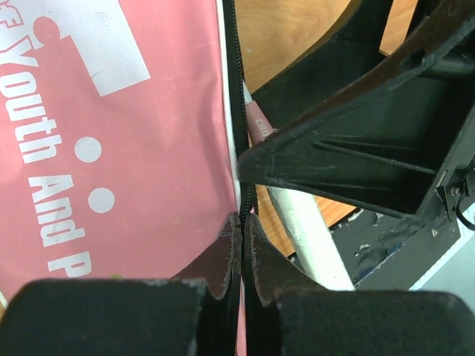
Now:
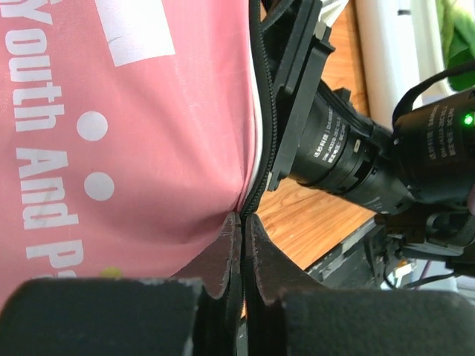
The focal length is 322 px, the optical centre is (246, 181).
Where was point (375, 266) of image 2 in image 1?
[449, 199]
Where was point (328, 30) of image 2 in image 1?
out of view
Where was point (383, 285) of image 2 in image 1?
[458, 222]
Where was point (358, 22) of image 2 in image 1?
out of view
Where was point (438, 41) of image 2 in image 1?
out of view
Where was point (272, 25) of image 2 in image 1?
out of view
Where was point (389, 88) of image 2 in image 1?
out of view
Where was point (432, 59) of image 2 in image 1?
out of view
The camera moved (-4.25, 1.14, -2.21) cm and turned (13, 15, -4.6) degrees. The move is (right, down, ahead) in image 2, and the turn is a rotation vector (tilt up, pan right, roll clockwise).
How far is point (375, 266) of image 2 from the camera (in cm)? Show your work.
In image 1: (449, 199)
Lens distortion: small
With the camera's turn undone = (449, 199) rotated by (-13, -15, 4.6) degrees = (347, 280)
Disparity in x = 347 − 375 = -28 px
Pixels from centre = 347 − 246 = 101 px
Depth = (focal length × move right − pixels from centre × move ahead) / disparity = (322 × (-4.25) − 101 × (-2.21)) / (-28) = (-1368.5 − (-223.21)) / (-28) = -1145.29 / (-28) = 40.9 cm
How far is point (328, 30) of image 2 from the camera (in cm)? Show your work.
In image 1: out of view, so can't triangulate
Estimated depth ≈ 15.7 cm
